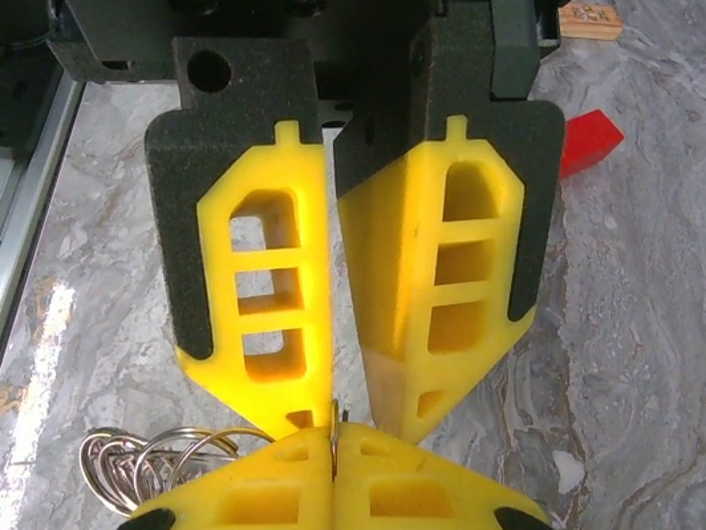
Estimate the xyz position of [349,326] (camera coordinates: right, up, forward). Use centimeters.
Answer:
(-0.2, -3.4, 29.0)

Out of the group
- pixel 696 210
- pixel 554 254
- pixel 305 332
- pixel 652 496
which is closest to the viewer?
pixel 305 332

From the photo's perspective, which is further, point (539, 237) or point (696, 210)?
point (696, 210)

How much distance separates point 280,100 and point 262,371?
4.5 centimetres

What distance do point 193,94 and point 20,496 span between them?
8.87 inches

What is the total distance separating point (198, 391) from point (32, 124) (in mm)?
186

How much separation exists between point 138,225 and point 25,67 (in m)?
0.129

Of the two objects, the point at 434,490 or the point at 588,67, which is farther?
the point at 588,67

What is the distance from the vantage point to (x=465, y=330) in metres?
0.101

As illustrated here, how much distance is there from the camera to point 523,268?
0.097m

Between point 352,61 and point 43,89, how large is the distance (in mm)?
287

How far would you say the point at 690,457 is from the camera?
306mm

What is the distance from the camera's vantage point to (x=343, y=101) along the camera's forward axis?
120mm

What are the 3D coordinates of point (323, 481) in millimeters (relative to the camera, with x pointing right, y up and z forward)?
(-4, -29, 71)

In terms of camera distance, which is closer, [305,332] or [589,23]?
[305,332]

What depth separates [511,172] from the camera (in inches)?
3.53

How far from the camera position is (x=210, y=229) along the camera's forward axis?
78 millimetres

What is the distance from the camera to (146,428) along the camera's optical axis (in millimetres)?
242

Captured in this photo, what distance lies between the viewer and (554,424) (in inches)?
11.58

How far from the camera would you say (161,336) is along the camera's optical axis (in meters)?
0.262

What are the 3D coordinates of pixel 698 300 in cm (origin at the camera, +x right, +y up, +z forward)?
(23.5, -2.4, 36.1)

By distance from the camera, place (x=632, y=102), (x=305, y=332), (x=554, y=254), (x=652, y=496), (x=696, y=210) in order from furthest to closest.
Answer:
1. (x=632, y=102)
2. (x=696, y=210)
3. (x=554, y=254)
4. (x=652, y=496)
5. (x=305, y=332)

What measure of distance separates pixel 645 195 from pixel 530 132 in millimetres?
362
